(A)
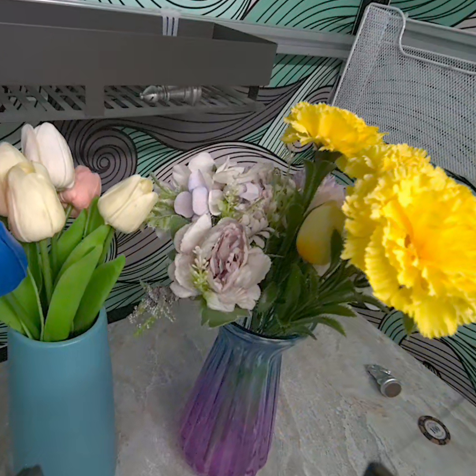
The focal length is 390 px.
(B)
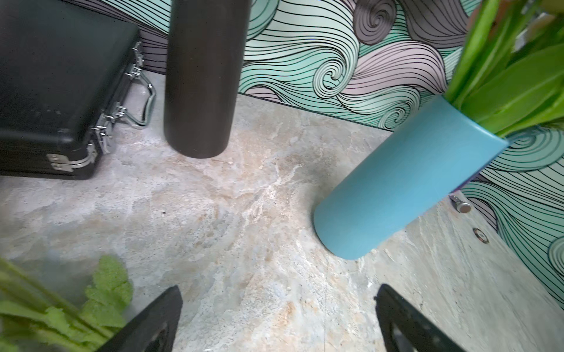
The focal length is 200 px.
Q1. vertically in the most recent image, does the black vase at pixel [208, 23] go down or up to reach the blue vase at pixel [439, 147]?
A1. Down.

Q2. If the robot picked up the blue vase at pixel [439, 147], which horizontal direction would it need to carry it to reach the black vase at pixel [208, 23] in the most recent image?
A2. Left.

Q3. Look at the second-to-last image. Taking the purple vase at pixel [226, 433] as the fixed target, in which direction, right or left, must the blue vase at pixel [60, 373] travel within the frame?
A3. Right.

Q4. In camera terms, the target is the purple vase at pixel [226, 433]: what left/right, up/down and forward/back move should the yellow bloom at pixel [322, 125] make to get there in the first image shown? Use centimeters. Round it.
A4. Left: 6 cm, down: 25 cm, forward: 13 cm.

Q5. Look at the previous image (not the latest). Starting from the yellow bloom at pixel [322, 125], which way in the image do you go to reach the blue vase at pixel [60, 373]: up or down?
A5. Down.

